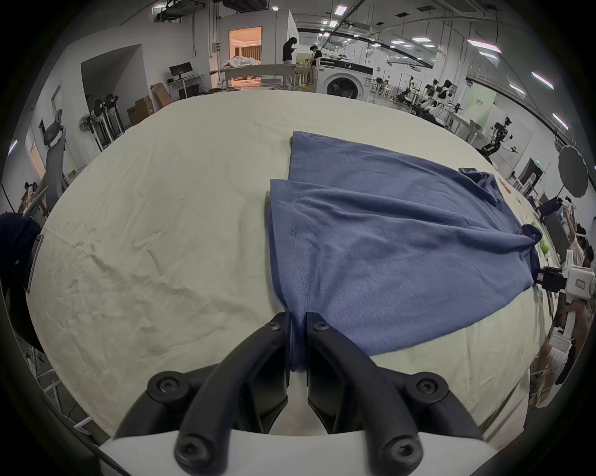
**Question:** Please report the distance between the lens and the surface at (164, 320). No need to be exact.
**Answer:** 4 inches

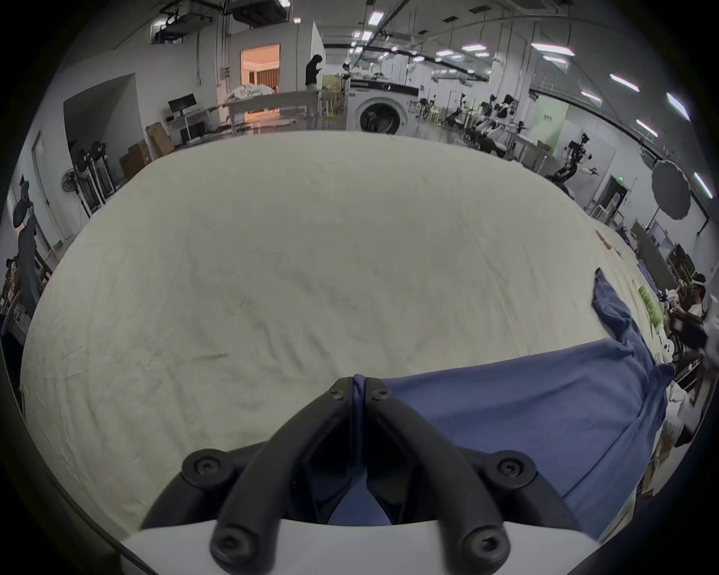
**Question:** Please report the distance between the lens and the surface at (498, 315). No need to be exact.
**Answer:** 7 inches

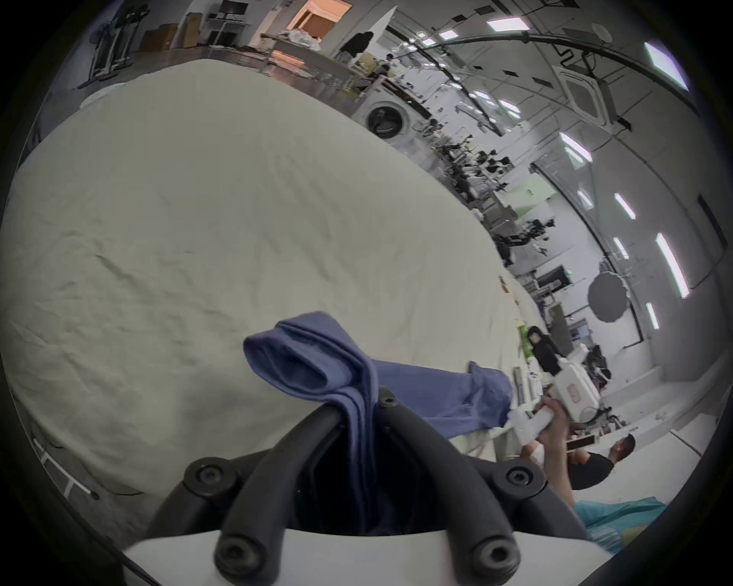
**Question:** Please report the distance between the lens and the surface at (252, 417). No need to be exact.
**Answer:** 7 inches

